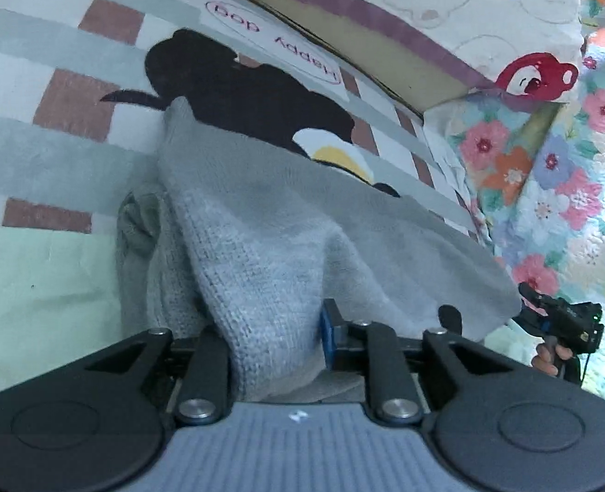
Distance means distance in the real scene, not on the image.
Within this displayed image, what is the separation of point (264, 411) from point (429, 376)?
0.05 metres

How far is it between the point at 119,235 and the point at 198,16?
33.7 cm

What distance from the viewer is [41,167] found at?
199 mm

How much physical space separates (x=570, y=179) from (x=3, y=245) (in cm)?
110.7

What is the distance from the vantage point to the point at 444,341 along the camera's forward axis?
9.1 cm

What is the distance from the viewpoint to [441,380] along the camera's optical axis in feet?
0.25

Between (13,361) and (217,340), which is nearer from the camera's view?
(217,340)

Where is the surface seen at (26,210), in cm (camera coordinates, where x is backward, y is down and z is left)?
(-18.4, -2.2, 19.1)

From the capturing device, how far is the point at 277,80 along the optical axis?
1.442ft

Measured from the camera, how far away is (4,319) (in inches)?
5.90

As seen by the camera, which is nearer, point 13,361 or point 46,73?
point 13,361

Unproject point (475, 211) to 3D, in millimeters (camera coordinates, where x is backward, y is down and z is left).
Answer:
(-815, -84, -445)

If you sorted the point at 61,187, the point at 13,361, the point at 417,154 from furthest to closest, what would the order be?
1. the point at 417,154
2. the point at 61,187
3. the point at 13,361

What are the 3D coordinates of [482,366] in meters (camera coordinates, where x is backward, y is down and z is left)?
(-0.081, 0.033, -0.048)

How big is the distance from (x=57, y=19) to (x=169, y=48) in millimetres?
138

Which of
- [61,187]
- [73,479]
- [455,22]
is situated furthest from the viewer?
[455,22]

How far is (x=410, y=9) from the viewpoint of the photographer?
0.52 m

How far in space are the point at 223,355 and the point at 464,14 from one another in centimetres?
73.5

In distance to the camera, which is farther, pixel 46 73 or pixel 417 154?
pixel 417 154

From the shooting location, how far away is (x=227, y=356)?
0.286 ft

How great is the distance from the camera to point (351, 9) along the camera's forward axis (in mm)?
513

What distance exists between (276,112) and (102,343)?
1.085 ft

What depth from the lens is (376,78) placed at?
2.265 feet
